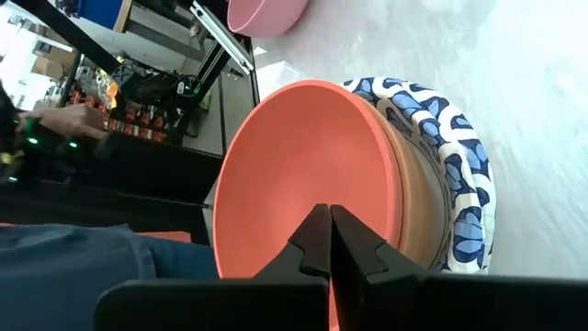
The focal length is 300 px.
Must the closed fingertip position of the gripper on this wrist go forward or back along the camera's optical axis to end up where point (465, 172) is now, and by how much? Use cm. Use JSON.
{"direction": "forward", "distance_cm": 3.3}

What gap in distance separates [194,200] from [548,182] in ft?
7.84

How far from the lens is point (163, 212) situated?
2112 mm

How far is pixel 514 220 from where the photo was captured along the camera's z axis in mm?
182

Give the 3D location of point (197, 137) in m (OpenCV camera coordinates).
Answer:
(-0.995, -0.286, 2.939)

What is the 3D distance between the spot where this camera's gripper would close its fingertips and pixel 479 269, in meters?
0.08

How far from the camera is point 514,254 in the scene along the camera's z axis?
0.18 m

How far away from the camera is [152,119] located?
8.844 feet

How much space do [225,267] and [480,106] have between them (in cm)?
20.9

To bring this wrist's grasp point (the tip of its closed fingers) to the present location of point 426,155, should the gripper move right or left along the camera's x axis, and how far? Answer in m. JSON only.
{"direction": "right", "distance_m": 0.059}

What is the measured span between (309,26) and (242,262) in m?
0.33

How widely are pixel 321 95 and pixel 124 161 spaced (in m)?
2.06

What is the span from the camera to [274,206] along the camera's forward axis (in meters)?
0.22

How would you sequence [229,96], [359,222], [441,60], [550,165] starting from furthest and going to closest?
[229,96] > [441,60] > [550,165] > [359,222]

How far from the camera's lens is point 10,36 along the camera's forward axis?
253.1cm

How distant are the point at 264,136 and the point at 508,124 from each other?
0.16 metres

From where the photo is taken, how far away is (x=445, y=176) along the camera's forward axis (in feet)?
0.49

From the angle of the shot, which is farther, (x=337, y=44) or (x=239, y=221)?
(x=337, y=44)

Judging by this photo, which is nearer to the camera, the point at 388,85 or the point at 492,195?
the point at 492,195

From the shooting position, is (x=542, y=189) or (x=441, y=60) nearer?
(x=542, y=189)

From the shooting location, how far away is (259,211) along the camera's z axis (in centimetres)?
21.6

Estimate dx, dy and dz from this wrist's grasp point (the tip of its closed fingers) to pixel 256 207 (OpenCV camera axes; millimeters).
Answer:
(-41, 12, 107)

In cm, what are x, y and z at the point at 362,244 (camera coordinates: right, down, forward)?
(1.6, 1.9, 7.2)

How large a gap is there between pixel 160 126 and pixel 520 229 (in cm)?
290.9

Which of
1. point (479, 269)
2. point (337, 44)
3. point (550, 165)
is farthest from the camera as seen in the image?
point (337, 44)

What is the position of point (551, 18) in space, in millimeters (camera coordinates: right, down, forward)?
(161, -94, 187)

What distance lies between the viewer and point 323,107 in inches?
7.09
